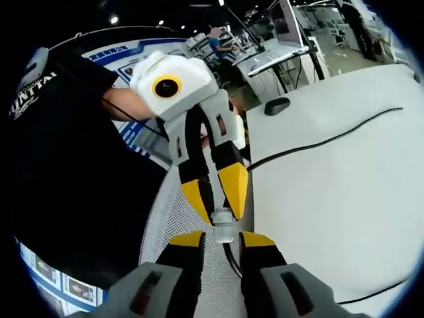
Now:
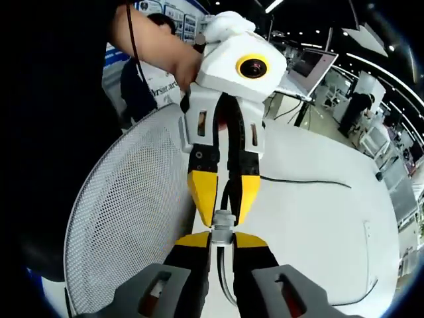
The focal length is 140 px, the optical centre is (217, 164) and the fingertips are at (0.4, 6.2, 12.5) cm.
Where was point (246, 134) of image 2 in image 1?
[213, 130]
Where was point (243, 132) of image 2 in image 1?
[211, 130]
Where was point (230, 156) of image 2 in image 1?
[212, 156]
